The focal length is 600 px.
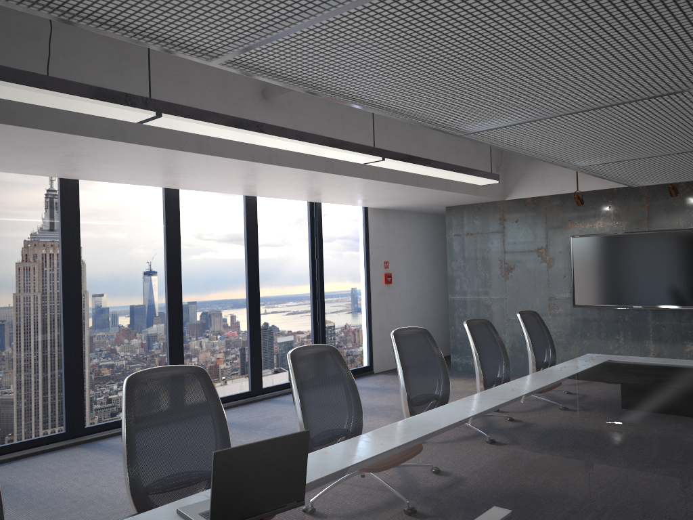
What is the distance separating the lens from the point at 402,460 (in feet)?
8.60

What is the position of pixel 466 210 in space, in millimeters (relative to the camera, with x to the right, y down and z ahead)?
(1826, -746, 9125)

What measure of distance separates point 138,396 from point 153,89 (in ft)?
8.67

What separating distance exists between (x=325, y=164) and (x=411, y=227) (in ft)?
14.9

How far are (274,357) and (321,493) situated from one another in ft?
18.6

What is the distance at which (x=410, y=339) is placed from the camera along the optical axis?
4.19m

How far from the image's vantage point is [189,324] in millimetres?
6867

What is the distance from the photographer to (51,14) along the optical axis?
162cm

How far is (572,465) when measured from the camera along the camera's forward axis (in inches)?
97.5

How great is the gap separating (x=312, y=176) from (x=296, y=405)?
129 inches

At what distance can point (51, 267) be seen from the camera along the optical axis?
573cm

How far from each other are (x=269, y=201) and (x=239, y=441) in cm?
330

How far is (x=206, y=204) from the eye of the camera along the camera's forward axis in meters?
7.11

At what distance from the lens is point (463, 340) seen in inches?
361

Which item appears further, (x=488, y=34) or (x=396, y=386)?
(x=396, y=386)

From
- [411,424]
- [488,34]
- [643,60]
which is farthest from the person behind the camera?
[411,424]

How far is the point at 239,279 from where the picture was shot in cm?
745

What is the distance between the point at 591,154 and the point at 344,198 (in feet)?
13.6

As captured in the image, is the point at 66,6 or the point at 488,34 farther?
the point at 488,34

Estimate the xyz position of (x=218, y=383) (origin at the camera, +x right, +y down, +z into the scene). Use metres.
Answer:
(-1.53, 1.47, 7.14)

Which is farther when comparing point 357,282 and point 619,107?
point 357,282

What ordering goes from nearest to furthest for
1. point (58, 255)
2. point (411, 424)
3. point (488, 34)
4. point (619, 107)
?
1. point (488, 34)
2. point (619, 107)
3. point (411, 424)
4. point (58, 255)

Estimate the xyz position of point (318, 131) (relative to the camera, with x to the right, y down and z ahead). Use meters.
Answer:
(-0.27, -1.23, 5.76)
